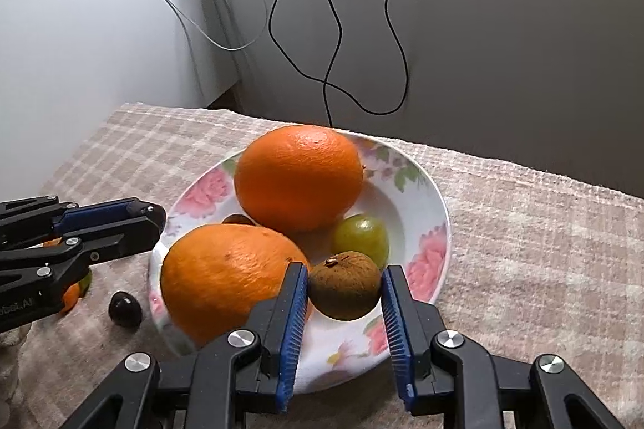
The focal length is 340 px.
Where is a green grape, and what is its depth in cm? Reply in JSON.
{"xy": [361, 236], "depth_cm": 17.6}
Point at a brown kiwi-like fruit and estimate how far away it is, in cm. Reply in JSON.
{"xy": [345, 285], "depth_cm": 11.3}
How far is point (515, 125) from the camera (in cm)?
50.0
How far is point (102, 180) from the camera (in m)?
0.317
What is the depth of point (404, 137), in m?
0.626
